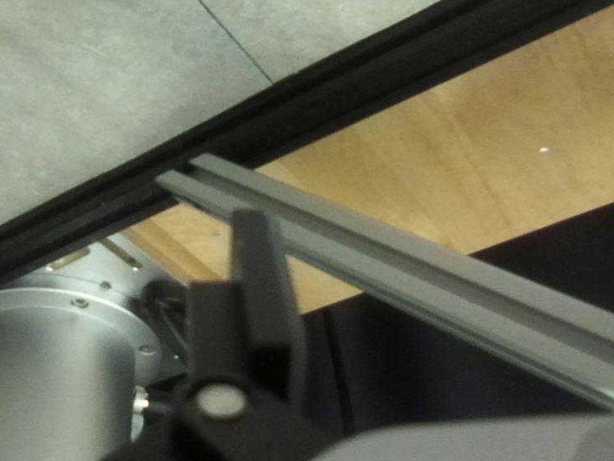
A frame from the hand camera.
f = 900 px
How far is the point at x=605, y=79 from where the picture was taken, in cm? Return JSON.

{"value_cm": 36.6}

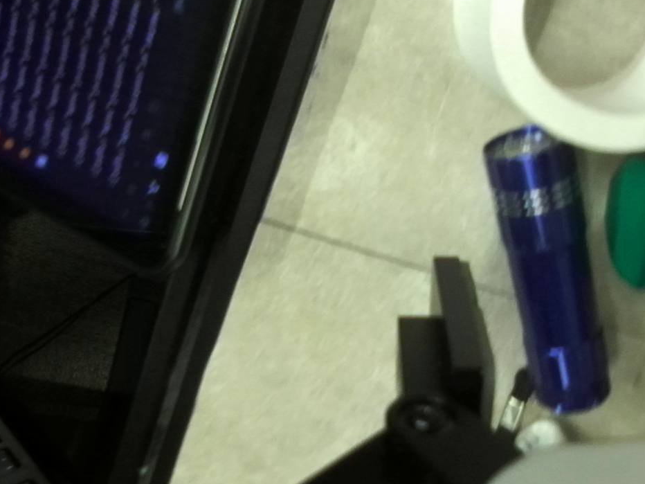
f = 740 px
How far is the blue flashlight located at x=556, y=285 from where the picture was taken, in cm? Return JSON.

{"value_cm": 21.1}

